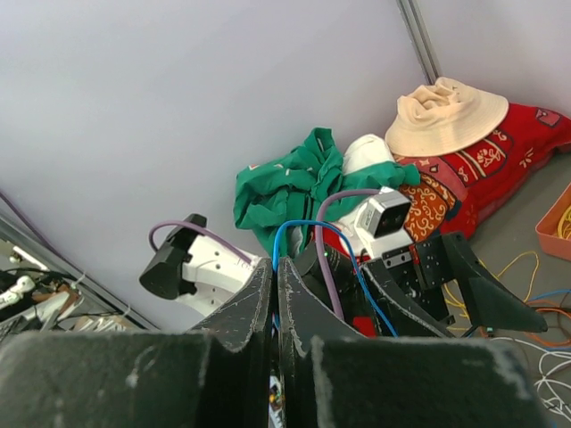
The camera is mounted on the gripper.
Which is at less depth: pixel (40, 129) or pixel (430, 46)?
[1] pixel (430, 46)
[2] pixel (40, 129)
2
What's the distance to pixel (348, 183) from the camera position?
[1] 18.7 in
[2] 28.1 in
2
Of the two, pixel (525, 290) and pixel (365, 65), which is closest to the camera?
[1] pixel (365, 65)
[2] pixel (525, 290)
2
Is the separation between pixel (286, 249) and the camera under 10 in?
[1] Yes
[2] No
2
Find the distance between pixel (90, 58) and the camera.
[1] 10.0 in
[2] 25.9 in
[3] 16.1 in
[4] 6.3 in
2
